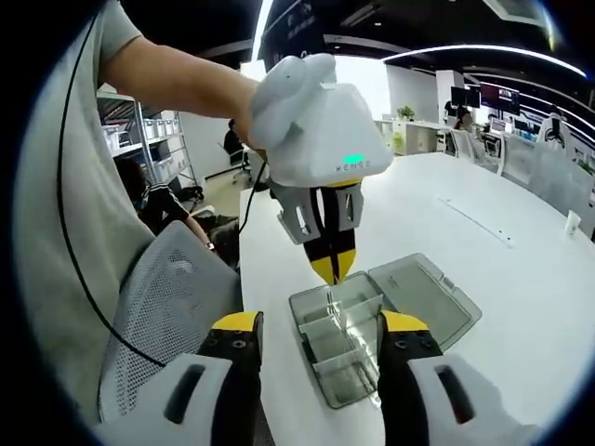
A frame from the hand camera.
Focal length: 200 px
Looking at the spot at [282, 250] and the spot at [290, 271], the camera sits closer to the spot at [290, 271].
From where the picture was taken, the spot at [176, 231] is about 26.8 cm away.
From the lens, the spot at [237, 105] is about 15.0 cm away.
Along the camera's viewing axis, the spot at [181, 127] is 234.0 cm out.
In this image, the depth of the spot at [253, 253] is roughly 42.3 cm.
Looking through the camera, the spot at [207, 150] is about 371.5 cm away.
